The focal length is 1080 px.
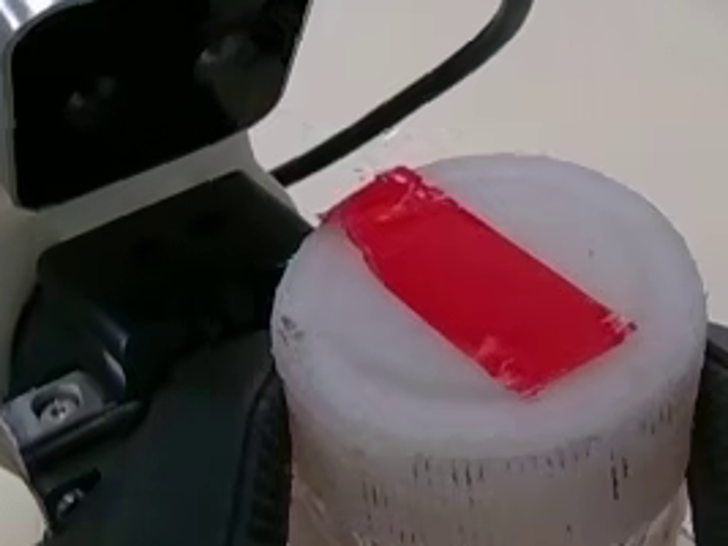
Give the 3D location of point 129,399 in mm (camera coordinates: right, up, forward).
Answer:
(-32, -17, 148)

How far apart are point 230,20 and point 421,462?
0.235 ft

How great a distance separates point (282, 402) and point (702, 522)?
3.6 centimetres

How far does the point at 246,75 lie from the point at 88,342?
1.75 inches

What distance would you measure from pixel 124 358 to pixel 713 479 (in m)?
0.09

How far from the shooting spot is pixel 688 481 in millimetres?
94

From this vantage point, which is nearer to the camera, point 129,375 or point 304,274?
point 304,274

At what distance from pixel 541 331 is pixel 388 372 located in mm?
13

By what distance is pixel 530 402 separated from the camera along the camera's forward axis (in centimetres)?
8.2

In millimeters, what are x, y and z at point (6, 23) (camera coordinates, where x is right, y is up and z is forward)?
(-38, 27, 114)

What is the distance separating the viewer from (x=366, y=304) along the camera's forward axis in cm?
9.1

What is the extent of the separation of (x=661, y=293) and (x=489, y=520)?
0.92 inches

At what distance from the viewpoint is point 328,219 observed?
10.1 centimetres

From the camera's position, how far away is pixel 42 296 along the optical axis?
162mm

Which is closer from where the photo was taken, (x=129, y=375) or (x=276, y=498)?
(x=276, y=498)

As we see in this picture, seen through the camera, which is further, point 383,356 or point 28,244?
point 28,244

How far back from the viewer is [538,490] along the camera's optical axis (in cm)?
8.5

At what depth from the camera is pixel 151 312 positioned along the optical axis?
155 mm

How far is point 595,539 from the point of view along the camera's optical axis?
93 mm

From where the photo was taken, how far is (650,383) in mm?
82

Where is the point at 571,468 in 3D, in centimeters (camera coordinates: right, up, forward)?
(1.6, -1.5, 8.2)
